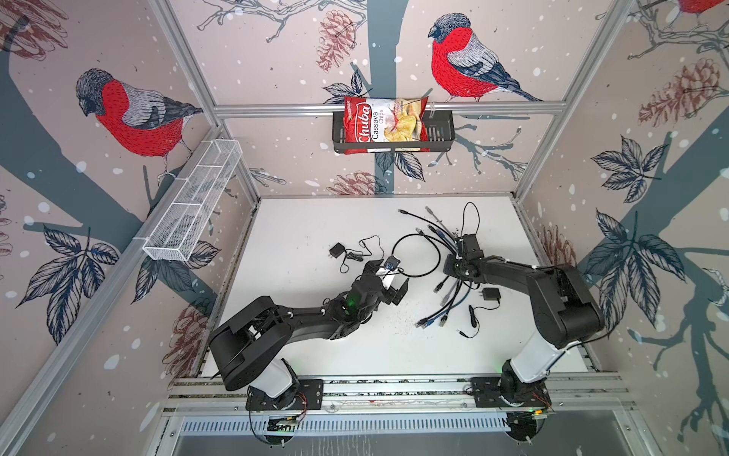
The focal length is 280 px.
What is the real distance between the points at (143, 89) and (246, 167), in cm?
48.6
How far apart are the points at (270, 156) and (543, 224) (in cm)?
115.1
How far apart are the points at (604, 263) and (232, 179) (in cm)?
133.4
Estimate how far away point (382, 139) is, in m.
0.909
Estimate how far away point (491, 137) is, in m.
1.091
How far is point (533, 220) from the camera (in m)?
1.190
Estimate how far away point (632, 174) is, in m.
0.718
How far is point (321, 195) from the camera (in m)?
1.284
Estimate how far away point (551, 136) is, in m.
1.035
